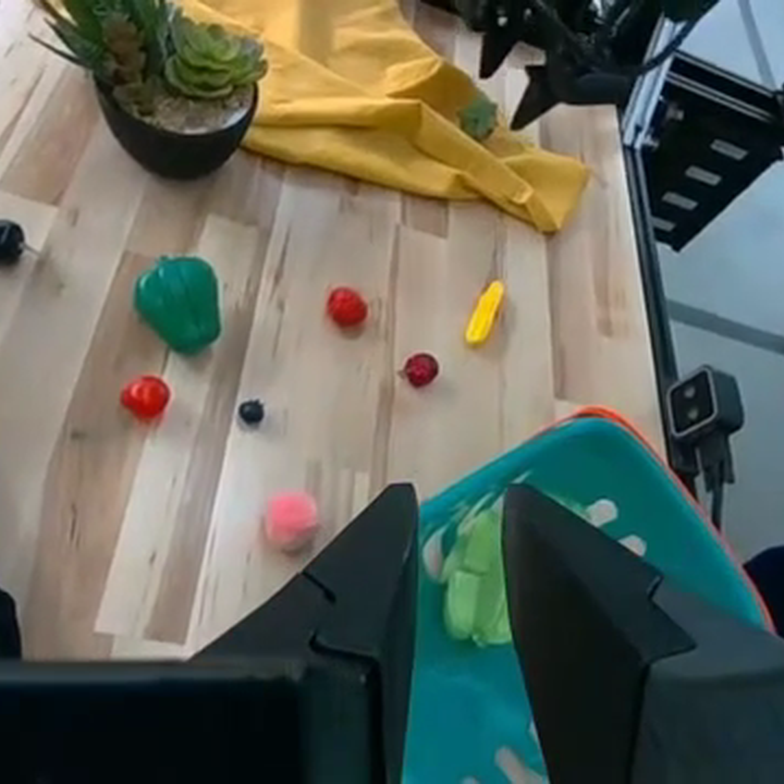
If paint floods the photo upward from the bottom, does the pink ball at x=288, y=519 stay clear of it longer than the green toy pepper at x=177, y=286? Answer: no
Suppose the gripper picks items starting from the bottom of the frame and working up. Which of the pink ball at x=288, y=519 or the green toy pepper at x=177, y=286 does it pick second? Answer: the green toy pepper
